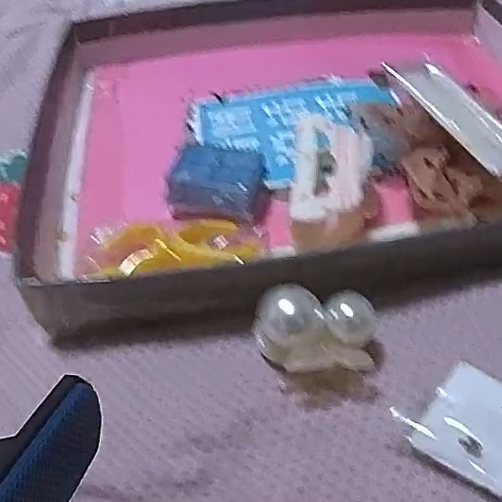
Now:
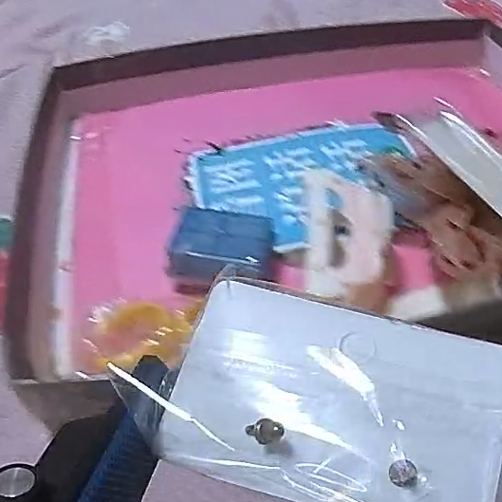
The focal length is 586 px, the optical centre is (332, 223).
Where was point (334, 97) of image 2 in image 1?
[332, 56]
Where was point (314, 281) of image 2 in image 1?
[299, 207]
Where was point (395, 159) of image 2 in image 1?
[381, 106]
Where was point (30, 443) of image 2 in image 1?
[31, 351]
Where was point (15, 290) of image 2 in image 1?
[26, 216]
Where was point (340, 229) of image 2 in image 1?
[325, 167]
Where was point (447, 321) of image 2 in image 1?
[416, 244]
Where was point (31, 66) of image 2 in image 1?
[50, 24]
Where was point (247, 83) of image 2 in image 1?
[251, 42]
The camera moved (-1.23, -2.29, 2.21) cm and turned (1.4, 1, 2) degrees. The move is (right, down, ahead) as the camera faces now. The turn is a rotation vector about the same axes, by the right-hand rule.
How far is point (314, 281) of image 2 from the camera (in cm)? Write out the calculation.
In image 1: (299, 207)
Lens distortion: small
Without the rotation = (299, 207) rotated by (-1.4, -1, -2) degrees = (288, 223)
Disparity in y = 223 − 281 = -58 px
Pixels from centre = 223 − 223 = 0 px
Depth = (focal length × move down − pixels from centre × move ahead) / disparity = (586 × (-2.29) − 0 × 2.21) / (-58) = (-1341.94 − 0) / (-58) = -1341.94 / (-58) = 23.1 cm
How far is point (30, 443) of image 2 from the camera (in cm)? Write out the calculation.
In image 1: (31, 351)
Lens distortion: too large to triangulate
Depth ≈ 19.6 cm
